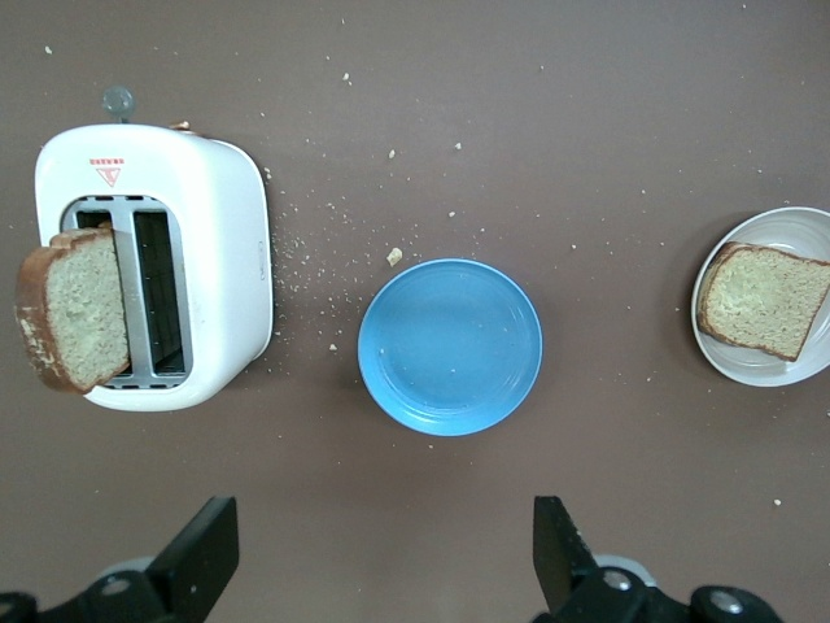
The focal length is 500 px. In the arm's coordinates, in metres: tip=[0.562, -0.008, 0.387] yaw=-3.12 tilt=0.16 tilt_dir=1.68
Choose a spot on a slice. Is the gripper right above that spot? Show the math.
Slice: pixel (70, 301)
Going straight down, the gripper lands at: (404, 287)
Error right in the image ≈ -0.214 m
Error up in the image ≈ 0.035 m, ignoring height (the point only appears below the landing spot because of the viewpoint)
Image right, in the arm's axes = (cos(yaw), sin(yaw)) = (cos(-3.12), sin(-3.12)) = (-1.000, -0.022)
Image up, in the arm's axes = (-sin(yaw), cos(yaw)) = (0.022, -1.000)
Move = error right * image right + error up * image up = -0.214 * (-1.000, -0.022) + 0.035 * (0.022, -1.000) = (0.215, -0.030) m
Target = tip + move = (0.562, -0.008) + (0.215, -0.030) = (0.777, -0.038) m
Length of the move = sqrt(0.215^2 + (-0.030)^2) = 0.217 m
Lined up (within 0.02 m)? 0.217 >= 0.02, so no
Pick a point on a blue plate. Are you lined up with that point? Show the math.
Blue plate: pixel (450, 331)
Going straight down, the gripper lands at: (404, 287)
Error right in the image ≈ 0.050 m
Error up in the image ≈ -0.051 m
Image right, in the arm's axes = (cos(yaw), sin(yaw)) = (cos(-3.12), sin(-3.12)) = (-1.000, -0.022)
Image up, in the arm's axes = (-sin(yaw), cos(yaw)) = (0.022, -1.000)
Move = error right * image right + error up * image up = 0.050 * (-1.000, -0.022) + (-0.051) * (0.022, -1.000) = (-0.051, 0.050) m
Target = tip + move = (0.562, -0.008) + (-0.051, 0.050) = (0.511, 0.042) m
Length of the move = sqrt((-0.051)^2 + 0.050^2) = 0.071 m
Lined up (within 0.02 m)? 0.071 >= 0.02, so no
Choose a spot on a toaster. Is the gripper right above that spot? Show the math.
Toaster: pixel (179, 195)
Going straight down, the gripper lands at: (404, 287)
Error right in the image ≈ -0.158 m
Error up in the image ≈ 0.100 m
Image right, in the arm's axes = (cos(yaw), sin(yaw)) = (cos(-3.12), sin(-3.12)) = (-1.000, -0.022)
Image up, in the arm's axes = (-sin(yaw), cos(yaw)) = (0.022, -1.000)
Move = error right * image right + error up * image up = -0.158 * (-1.000, -0.022) + 0.100 * (0.022, -1.000) = (0.160, -0.097) m
Target = tip + move = (0.562, -0.008) + (0.160, -0.097) = (0.722, -0.105) m
Length of the move = sqrt(0.160^2 + (-0.097)^2) = 0.187 m
Lined up (within 0.02 m)? 0.187 >= 0.02, so no
